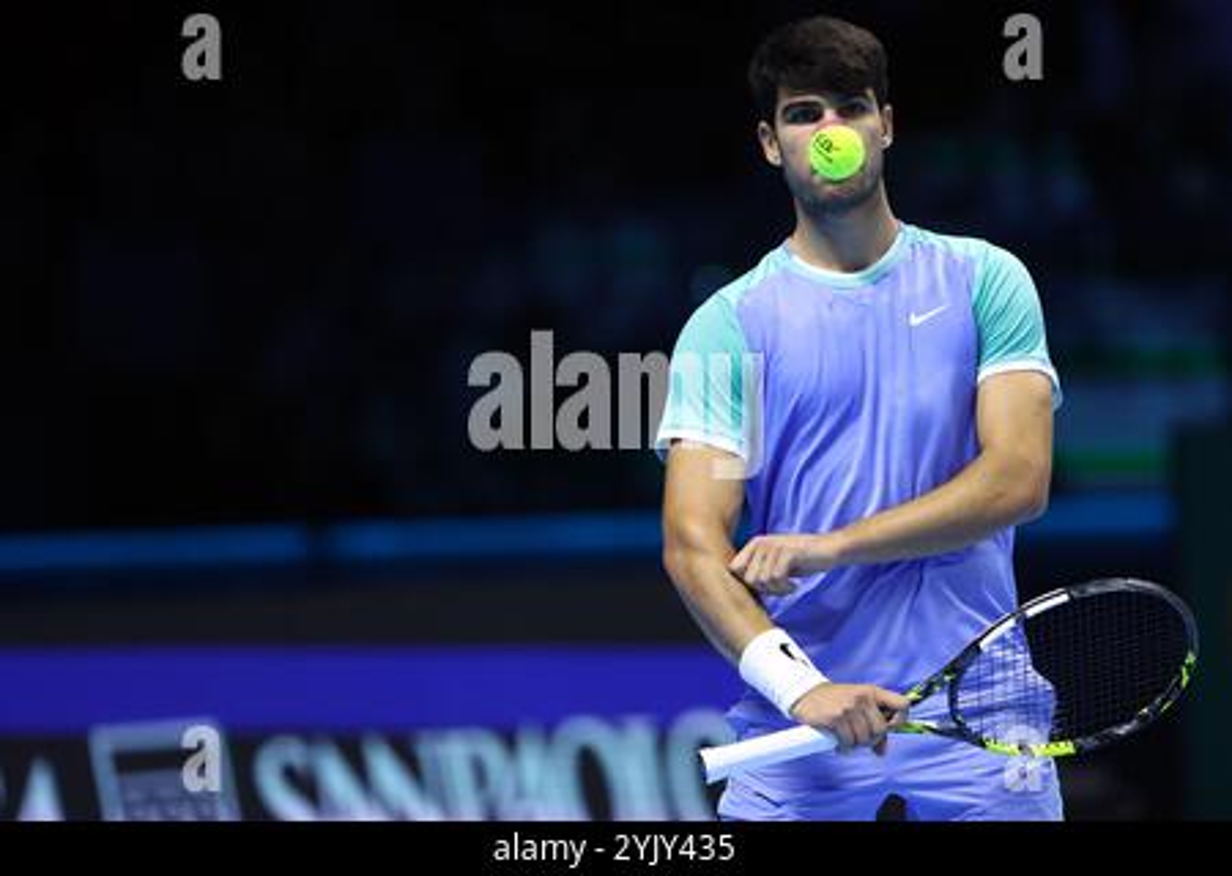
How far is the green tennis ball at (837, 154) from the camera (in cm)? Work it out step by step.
Edge pixels: (807, 153), (867, 153)
Physical span ~ 8.7 cm
Span in the image = 867 - 807 = 60 px
Focal length ~ 4980 px
Distance from the camera = focal length * physical span / span in the image = 4980 * 8.7 / 60 = 722.1 cm
